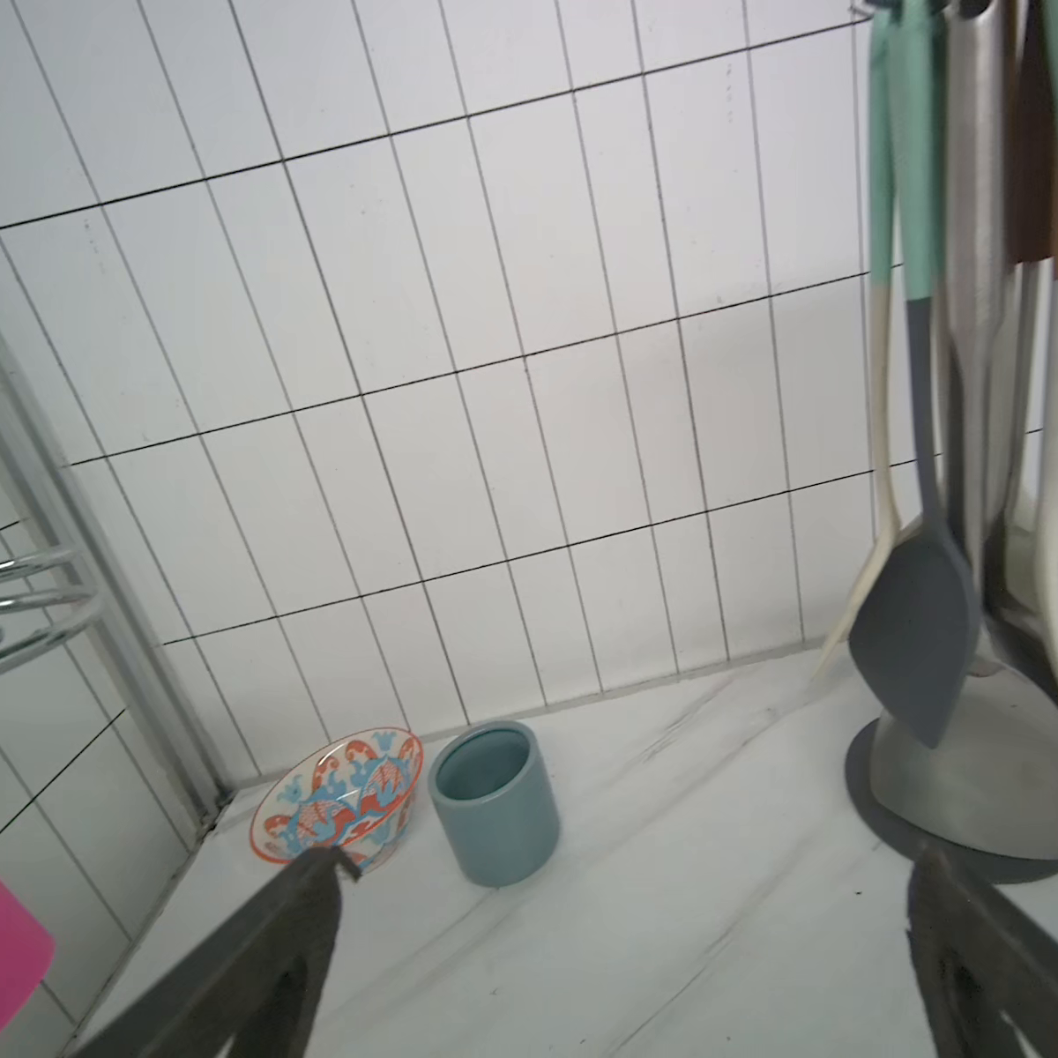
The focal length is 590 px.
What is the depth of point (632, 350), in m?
0.483
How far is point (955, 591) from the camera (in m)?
0.297
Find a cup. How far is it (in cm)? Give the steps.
Location: (496, 800)
Edges: (440, 822), (552, 787)
Size in pixels = √((552 - 440)² + (822 - 787)²) = 117 px
Physical size ≈ 7.2 cm
Distance = focal length · physical size / size in pixels = 590 · 7.2 / 117 = 36.3 cm
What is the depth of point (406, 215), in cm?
44.1
